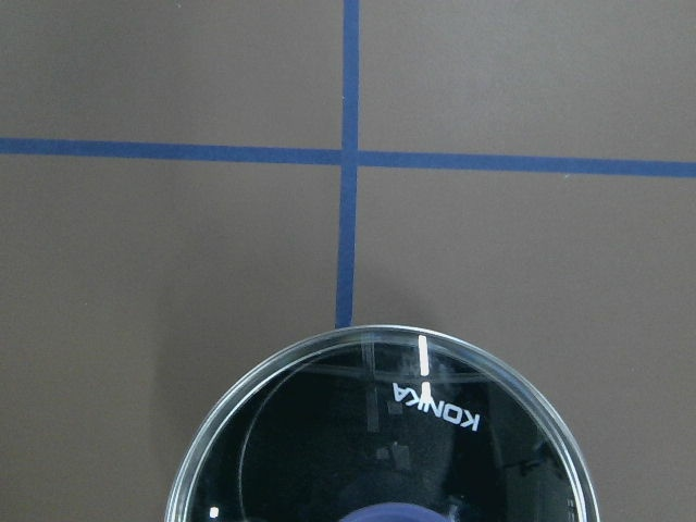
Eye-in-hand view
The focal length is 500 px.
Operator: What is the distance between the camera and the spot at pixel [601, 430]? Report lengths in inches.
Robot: 11.9 in
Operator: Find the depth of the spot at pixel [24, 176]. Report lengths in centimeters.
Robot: 31.0 cm
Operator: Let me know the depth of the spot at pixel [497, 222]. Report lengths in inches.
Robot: 12.3 in
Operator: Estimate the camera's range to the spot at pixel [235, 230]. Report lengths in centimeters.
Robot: 30.9 cm
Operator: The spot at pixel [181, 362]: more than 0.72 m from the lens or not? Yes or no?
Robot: No
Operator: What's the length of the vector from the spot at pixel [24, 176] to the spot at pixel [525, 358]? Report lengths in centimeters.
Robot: 32.6 cm
